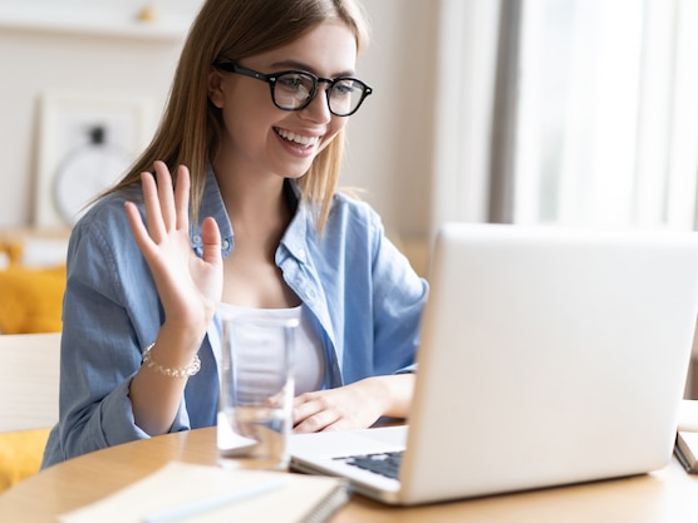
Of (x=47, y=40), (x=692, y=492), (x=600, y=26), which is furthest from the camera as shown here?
(x=47, y=40)

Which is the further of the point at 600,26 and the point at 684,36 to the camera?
the point at 600,26

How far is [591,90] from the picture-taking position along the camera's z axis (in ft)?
10.8

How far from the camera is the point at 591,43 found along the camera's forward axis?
3.25 meters

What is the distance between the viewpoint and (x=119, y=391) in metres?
1.21

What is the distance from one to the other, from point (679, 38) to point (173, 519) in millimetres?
2316

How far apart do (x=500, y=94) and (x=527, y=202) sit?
0.41 meters

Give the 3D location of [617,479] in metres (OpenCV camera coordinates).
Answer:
(0.25, 0.21, 1.03)

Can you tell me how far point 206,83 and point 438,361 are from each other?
2.63ft

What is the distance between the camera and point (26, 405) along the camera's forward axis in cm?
136

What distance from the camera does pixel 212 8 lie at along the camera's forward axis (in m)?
1.51

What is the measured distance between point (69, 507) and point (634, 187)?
240cm

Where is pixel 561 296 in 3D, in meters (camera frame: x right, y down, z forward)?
(0.18, 0.03, 0.90)

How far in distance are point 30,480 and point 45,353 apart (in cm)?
48

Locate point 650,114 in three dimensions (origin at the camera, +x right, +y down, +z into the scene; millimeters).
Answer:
(801, -390, 2880)

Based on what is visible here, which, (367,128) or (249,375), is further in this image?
(367,128)

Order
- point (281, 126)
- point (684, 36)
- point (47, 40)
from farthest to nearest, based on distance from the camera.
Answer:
point (47, 40)
point (684, 36)
point (281, 126)

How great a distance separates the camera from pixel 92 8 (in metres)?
4.53

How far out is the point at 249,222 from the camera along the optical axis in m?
1.58

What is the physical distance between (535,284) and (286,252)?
2.35 ft

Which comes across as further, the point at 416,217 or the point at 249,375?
the point at 416,217

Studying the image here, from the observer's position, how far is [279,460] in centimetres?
97

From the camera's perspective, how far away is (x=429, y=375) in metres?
0.85
